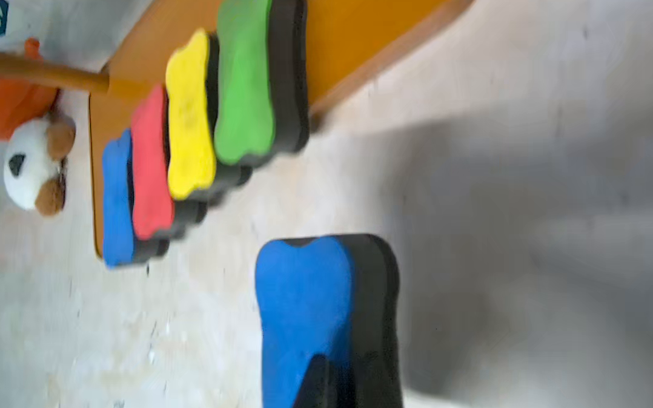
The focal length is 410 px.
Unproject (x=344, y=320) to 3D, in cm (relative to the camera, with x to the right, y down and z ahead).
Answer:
(0.4, 2.3, 9.1)

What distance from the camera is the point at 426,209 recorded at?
14.1 centimetres

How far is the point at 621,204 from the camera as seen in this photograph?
0.10 meters

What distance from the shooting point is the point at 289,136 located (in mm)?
152

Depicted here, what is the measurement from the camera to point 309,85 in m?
0.16

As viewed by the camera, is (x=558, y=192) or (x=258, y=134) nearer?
(x=558, y=192)

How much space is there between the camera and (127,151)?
229 mm

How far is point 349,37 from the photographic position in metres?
0.15

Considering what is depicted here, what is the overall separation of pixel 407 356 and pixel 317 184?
7.0 centimetres

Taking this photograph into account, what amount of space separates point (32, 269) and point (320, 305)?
1.457 ft

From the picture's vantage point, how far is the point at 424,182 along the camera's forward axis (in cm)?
14.1

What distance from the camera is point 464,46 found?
131 mm

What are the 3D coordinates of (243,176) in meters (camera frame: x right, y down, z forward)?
(-0.038, -0.013, 0.189)

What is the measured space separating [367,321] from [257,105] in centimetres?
9.1

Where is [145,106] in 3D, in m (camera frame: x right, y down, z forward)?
(-0.098, -0.050, 0.218)

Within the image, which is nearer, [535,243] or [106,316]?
[535,243]

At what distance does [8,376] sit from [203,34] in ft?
1.48

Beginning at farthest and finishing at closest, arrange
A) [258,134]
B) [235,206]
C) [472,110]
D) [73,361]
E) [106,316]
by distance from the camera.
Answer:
[73,361] → [106,316] → [235,206] → [258,134] → [472,110]

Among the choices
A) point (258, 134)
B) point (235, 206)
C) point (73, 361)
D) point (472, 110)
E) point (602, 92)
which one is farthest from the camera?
point (73, 361)

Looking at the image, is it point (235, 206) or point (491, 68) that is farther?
point (235, 206)

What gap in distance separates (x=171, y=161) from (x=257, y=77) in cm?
6.9

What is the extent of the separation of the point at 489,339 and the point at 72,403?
336 mm

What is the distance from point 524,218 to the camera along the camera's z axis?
0.397 ft
